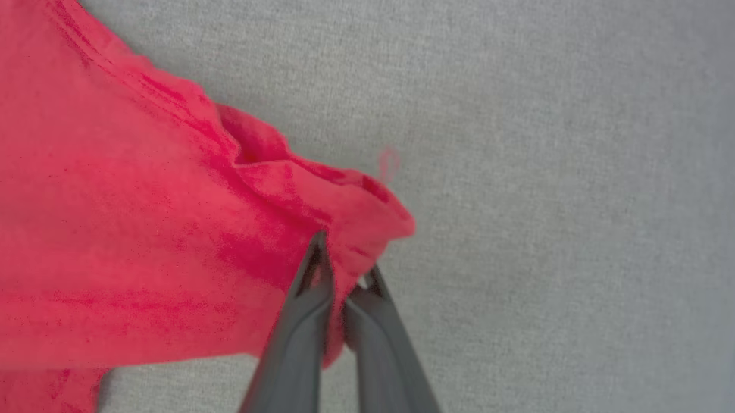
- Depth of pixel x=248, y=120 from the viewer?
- About 18.8 cm
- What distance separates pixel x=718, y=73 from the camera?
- About 24.7 cm
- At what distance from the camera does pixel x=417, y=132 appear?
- About 21.6 cm
